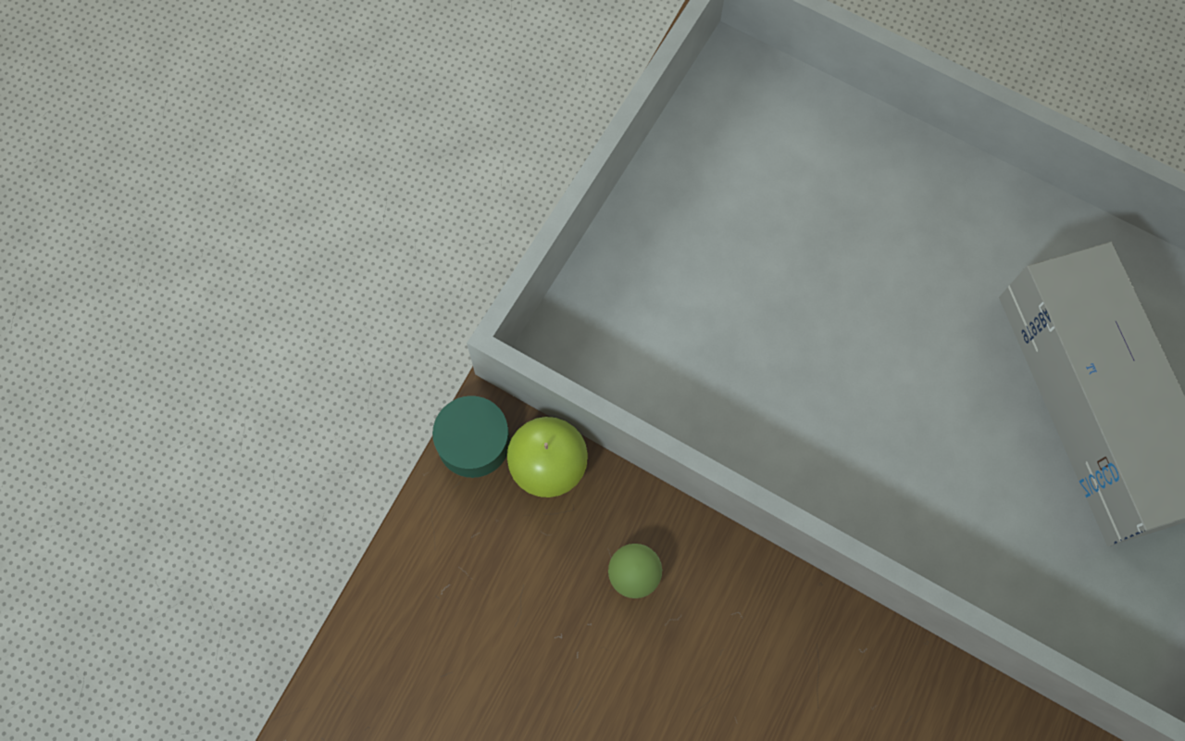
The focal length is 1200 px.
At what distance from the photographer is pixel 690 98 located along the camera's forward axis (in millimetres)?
1033

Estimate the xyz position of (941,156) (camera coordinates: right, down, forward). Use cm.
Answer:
(29.6, -18.2, 101.8)

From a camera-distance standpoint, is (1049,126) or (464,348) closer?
(1049,126)

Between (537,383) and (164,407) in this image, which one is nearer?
(537,383)

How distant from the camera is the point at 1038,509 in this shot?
92.4 centimetres

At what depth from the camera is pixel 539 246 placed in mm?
911

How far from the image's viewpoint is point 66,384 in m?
1.657

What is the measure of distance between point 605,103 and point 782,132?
2.668 ft

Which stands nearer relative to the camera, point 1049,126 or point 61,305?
point 1049,126

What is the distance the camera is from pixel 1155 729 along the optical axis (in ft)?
2.640

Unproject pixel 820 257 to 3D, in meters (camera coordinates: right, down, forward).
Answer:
(0.188, -0.093, 0.988)

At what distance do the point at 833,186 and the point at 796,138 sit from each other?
54mm

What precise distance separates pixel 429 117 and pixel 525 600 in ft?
3.486

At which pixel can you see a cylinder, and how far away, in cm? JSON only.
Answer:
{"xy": [471, 436], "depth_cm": 91.1}

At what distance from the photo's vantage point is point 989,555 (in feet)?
2.994

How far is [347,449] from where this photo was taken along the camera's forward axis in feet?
5.351

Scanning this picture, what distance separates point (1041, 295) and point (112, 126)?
4.600 feet

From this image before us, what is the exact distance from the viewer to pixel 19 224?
1732 millimetres
